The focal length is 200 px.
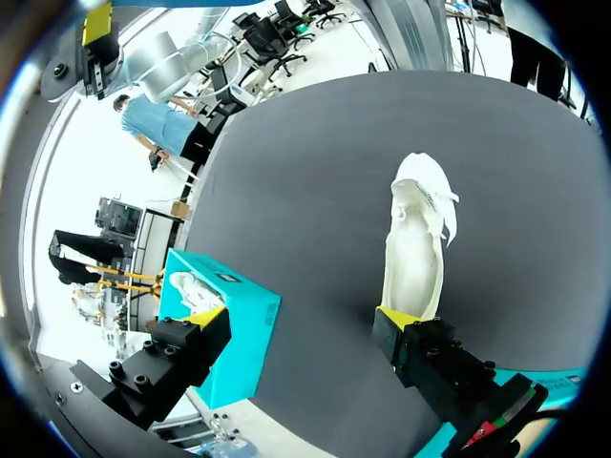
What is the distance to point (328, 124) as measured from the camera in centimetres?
46.5

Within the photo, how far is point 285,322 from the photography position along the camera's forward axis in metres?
0.394

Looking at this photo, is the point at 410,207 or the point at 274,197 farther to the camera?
the point at 274,197

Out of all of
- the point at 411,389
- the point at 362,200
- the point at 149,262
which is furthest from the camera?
the point at 149,262

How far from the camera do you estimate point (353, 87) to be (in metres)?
0.452

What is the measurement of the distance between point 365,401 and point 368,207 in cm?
36.6

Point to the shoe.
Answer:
[415, 244]

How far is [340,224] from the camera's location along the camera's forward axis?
0.382 metres

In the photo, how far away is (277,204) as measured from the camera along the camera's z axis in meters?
0.490

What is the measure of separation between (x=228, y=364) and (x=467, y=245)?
18.69 inches

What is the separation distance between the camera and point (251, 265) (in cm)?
49.0

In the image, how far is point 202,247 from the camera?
65.4 centimetres

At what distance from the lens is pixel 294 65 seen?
7.229ft

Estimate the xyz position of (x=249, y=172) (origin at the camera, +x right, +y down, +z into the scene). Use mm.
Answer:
(-170, -194, 599)

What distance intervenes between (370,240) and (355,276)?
6.8 centimetres

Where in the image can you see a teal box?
(234, 333)

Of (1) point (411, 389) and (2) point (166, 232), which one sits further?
(2) point (166, 232)

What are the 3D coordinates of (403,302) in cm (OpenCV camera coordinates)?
(13.3, 9.2, 23.5)

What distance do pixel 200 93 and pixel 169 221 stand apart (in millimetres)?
1923
